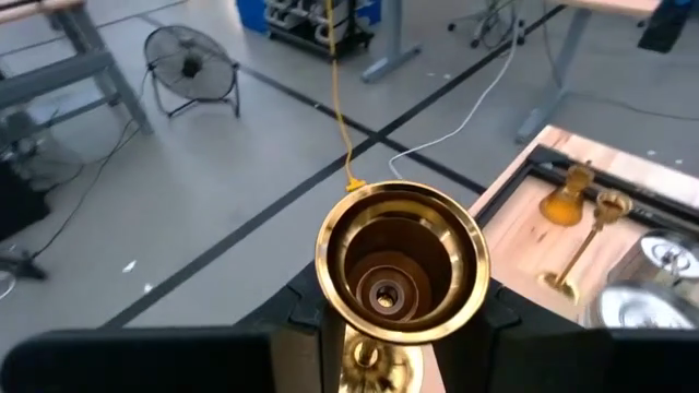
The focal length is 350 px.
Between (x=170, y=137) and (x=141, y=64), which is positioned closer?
(x=170, y=137)

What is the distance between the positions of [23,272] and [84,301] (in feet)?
1.13

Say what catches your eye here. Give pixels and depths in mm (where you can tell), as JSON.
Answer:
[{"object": "stem", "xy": [377, 366]}, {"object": "gold candlestick", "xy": [401, 268], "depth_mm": 99}]

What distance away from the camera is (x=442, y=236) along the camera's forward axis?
0.281 ft

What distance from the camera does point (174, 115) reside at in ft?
8.00

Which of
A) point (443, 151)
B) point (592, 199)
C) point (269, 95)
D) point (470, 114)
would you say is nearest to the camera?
point (592, 199)

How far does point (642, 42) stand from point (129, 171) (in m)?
2.71

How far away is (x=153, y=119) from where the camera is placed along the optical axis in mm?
2415

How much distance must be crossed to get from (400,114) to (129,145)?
5.754ft

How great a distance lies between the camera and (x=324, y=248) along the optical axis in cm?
7.6

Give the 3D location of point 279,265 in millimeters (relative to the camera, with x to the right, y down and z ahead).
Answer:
(-327, 294, 1579)

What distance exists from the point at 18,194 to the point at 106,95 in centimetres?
92.0

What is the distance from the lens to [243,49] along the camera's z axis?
310.3 centimetres

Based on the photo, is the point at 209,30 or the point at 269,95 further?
the point at 209,30

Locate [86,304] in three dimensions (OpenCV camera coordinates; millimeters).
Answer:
(-1120, 440, 1475)

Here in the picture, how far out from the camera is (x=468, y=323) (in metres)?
0.07

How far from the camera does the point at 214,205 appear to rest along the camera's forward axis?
72.70 inches

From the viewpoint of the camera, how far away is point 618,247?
0.56m
